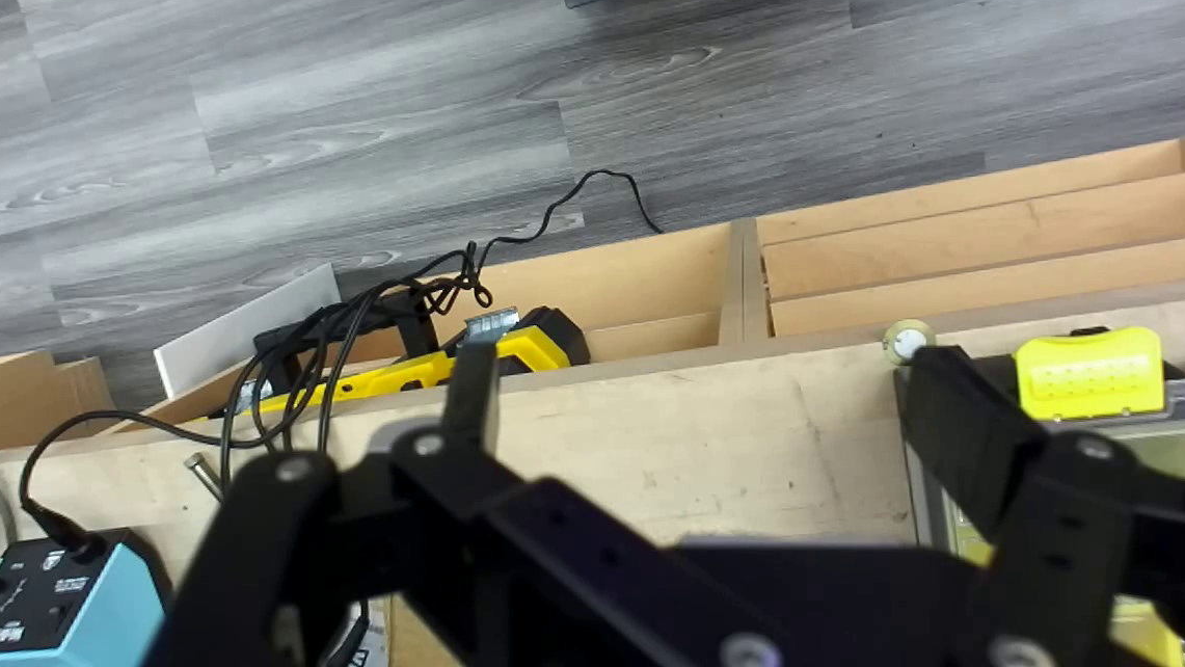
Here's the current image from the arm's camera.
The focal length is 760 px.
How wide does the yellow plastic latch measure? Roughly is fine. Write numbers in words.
Three centimetres

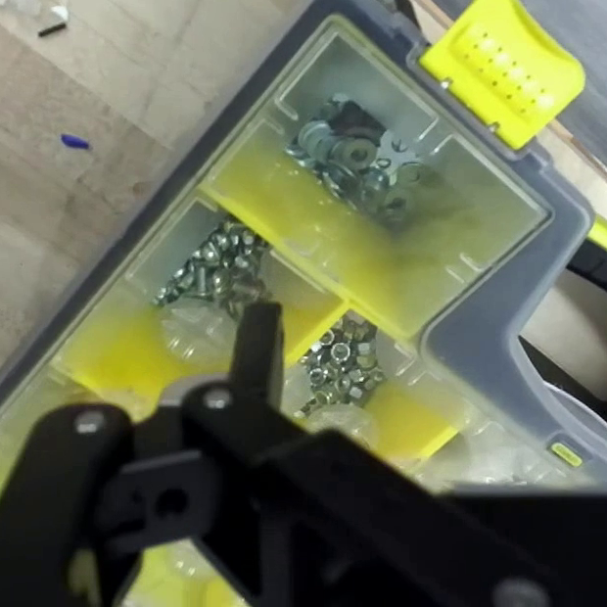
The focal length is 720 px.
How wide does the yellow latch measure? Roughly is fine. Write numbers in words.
Five centimetres

